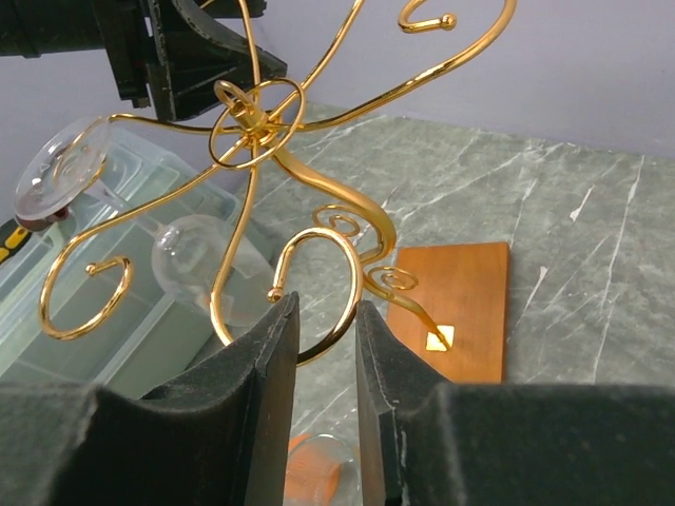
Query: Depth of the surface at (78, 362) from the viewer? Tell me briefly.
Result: From the lens, the surface at (78, 362) is about 48.8 centimeters away.
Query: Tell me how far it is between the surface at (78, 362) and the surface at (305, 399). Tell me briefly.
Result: The distance separating the surface at (78, 362) and the surface at (305, 399) is roughly 24.5 centimeters.
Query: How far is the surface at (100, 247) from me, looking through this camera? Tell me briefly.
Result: The distance between the lens and the surface at (100, 247) is 47.0 centimeters.
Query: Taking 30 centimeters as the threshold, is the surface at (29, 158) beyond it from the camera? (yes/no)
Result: yes
